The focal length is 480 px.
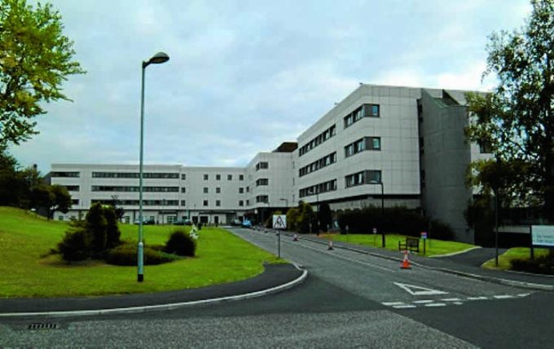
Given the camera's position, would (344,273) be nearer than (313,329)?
No

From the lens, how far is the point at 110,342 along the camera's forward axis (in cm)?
834

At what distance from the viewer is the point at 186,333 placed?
9102 mm

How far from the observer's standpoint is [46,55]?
19.5 m

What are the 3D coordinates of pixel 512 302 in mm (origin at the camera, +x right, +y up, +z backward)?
(6443, -3517, -13094)

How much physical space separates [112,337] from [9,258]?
15581 mm

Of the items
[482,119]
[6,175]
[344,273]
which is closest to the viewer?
[344,273]

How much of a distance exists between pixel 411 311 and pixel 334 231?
49466 millimetres

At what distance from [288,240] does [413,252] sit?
1672cm

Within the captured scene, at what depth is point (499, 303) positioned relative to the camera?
12906 mm

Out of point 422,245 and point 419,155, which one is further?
point 419,155

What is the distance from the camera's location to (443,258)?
92.9 ft

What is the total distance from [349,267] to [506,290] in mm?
8156

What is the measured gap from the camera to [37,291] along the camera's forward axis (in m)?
13.3

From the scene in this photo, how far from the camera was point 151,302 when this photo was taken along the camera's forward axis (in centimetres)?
1227

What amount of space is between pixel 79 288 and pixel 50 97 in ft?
32.6

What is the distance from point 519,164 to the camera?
78.4 feet

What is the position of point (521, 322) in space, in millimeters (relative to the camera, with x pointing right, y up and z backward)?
(5217, -3151, -10180)

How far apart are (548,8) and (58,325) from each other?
2426 centimetres

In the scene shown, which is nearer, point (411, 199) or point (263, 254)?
point (263, 254)

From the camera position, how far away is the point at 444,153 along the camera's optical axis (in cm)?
5322

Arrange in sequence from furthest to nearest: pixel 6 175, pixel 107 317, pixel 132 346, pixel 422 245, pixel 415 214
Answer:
1. pixel 6 175
2. pixel 415 214
3. pixel 422 245
4. pixel 107 317
5. pixel 132 346

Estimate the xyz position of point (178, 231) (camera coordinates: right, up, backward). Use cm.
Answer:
(-575, -331, -2795)
